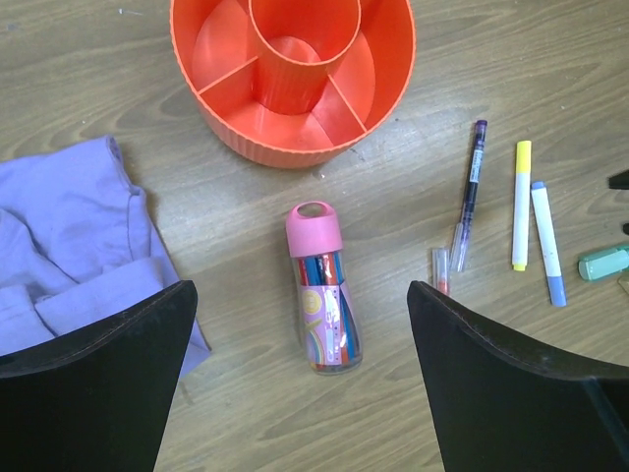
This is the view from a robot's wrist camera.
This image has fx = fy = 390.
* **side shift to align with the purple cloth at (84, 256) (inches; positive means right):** -6
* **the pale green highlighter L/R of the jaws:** right
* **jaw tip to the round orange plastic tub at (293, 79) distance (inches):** 6
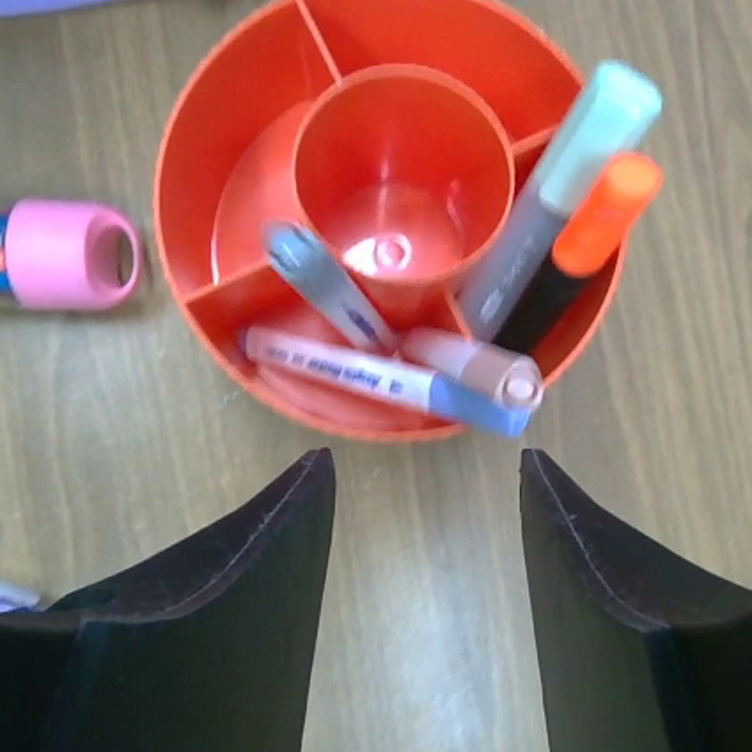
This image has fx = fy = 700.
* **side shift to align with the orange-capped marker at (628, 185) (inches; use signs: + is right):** +2
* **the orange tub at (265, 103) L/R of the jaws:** left
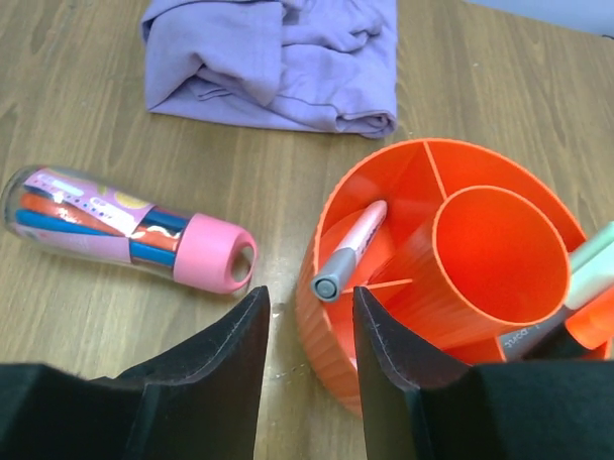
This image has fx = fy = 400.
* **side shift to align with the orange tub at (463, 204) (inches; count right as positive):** +3
